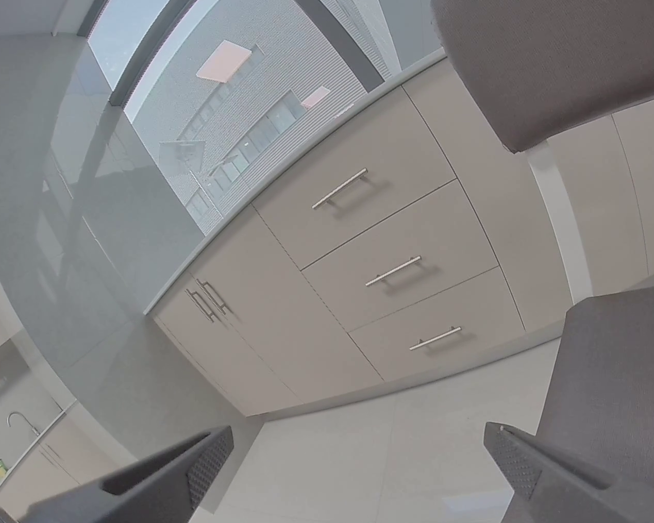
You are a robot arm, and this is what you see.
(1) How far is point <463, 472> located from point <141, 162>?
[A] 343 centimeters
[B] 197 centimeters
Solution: [B] 197 centimeters
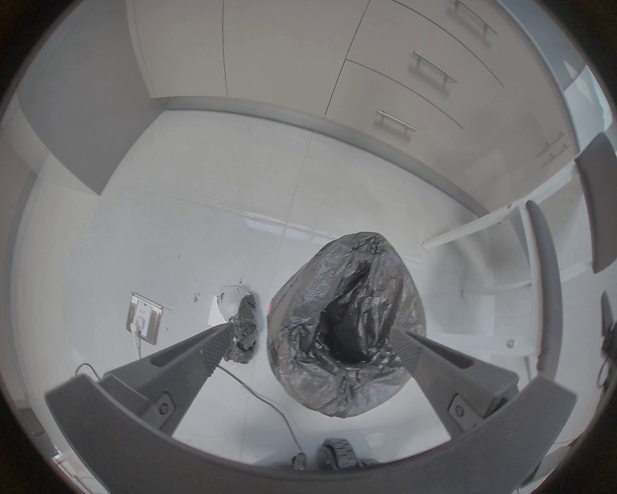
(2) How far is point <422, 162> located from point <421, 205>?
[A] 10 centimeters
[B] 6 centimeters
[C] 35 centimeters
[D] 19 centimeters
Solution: [D] 19 centimeters
